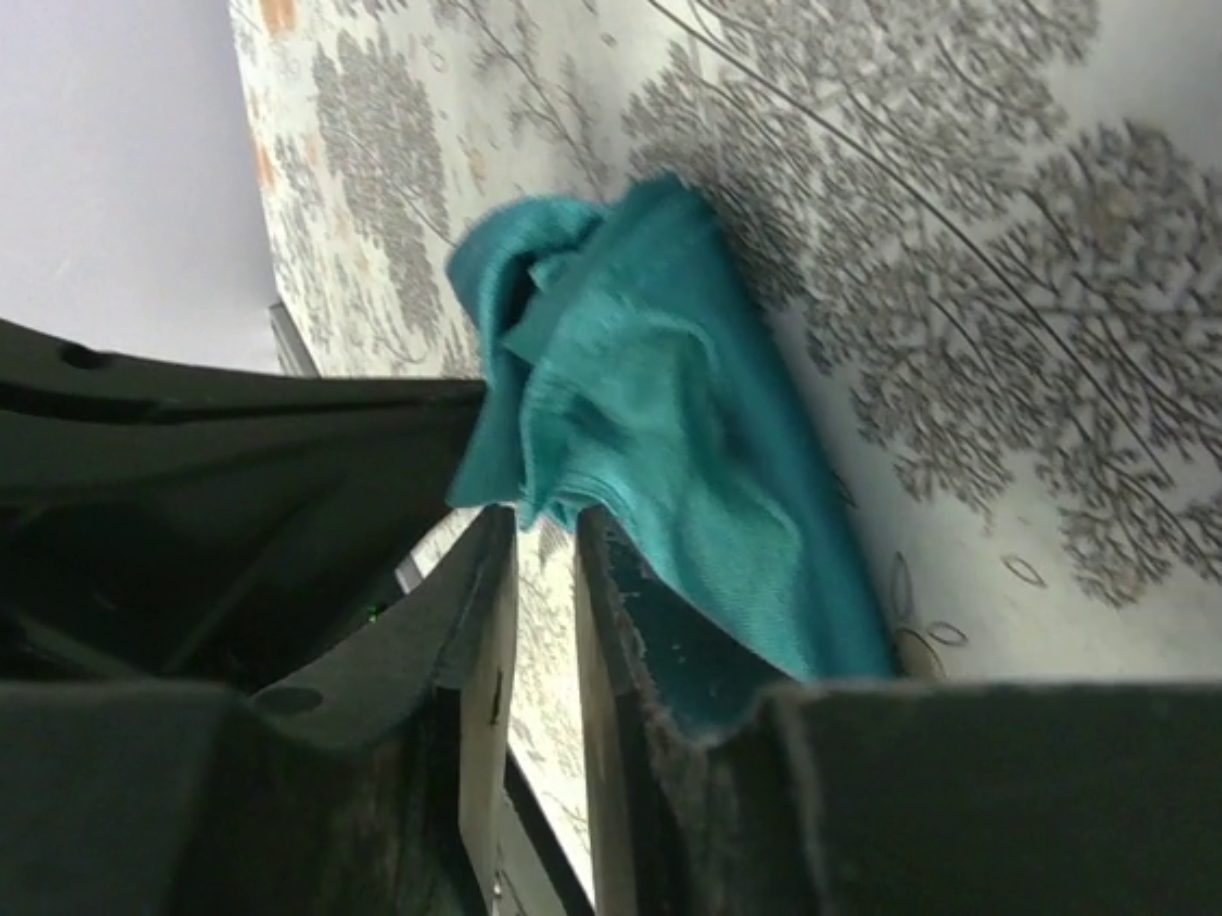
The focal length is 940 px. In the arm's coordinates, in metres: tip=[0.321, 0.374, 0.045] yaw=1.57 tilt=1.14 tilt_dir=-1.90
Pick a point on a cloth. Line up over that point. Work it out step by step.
Cloth: at (645, 417)
Where the gripper would land: (749, 456)
Error right in the image ≈ 0.000 m
Error up in the image ≈ 0.014 m
Image right, in the arm's axes = (cos(yaw), sin(yaw)) = (cos(1.57), sin(1.57)) = (0.001, 1.000)
Image up, in the arm's axes = (-sin(yaw), cos(yaw)) = (-1.000, 0.001)
Move = error right × image right + error up × image up = 0.000 × (0.001, 1.000) + 0.014 × (-1.000, 0.001) = (-0.014, 0.000) m
Target = tip + move = (0.321, 0.374) + (-0.014, 0.000) = (0.307, 0.374) m
Distance to move = √((-0.014)² + 0.000²) = 0.014 m
Already lined up (within 0.02 m)? 0.014 < 0.02, so yes
